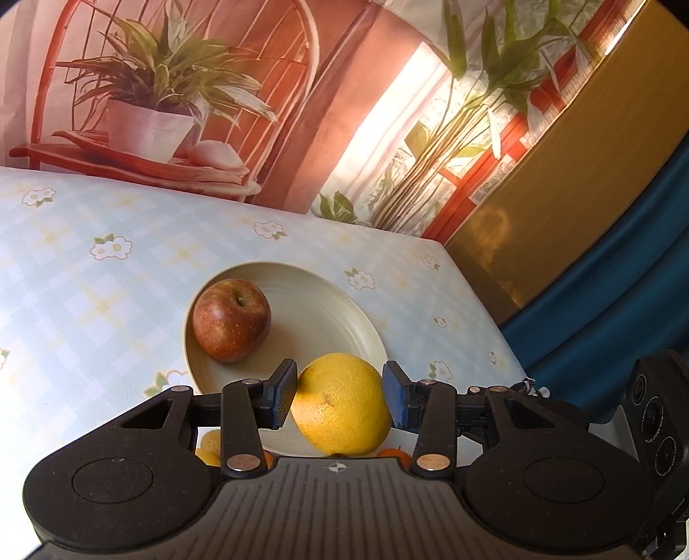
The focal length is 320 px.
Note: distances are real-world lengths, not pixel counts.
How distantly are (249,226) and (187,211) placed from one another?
79mm

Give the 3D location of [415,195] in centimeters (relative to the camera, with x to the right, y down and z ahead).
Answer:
(15.3, -19.4, 61.7)

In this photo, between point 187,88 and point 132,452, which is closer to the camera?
point 132,452

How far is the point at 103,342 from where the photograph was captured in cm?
19.7

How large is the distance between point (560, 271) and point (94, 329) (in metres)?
0.935

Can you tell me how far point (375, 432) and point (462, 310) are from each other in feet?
1.323

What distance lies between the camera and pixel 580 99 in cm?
44.9

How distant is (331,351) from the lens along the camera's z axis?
0.304 metres

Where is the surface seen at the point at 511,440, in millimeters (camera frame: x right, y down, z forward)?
(41, 35, 62)

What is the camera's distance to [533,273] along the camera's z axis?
2.424 feet

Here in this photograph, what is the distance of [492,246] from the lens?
0.732m

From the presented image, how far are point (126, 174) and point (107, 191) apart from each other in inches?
5.00

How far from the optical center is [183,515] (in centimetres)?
4.3

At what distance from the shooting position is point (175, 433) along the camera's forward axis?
66 millimetres

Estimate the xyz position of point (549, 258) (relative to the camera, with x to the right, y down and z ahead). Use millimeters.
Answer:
(540, -88, 701)

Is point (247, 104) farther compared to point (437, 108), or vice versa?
point (437, 108)

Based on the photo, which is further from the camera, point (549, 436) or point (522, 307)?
point (522, 307)

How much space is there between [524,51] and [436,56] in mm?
191

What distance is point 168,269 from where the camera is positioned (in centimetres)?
27.2

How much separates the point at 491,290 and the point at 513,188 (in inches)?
11.37

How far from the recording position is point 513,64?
0.397m

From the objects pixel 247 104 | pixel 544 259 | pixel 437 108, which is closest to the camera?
pixel 247 104

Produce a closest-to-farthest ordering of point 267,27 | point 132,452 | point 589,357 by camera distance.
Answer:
point 132,452, point 267,27, point 589,357
